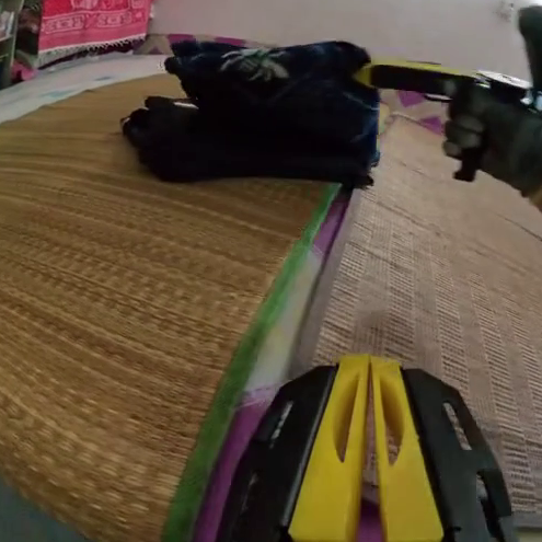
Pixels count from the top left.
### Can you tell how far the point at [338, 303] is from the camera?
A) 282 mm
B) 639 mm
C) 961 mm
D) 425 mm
A)

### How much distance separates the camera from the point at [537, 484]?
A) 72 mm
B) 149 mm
B)

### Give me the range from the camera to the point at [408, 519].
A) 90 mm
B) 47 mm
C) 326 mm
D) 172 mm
B)

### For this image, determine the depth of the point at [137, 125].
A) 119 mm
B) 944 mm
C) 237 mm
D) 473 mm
D)

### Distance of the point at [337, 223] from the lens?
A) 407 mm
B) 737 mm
A)

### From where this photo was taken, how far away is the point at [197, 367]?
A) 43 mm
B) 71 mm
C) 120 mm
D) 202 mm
D)

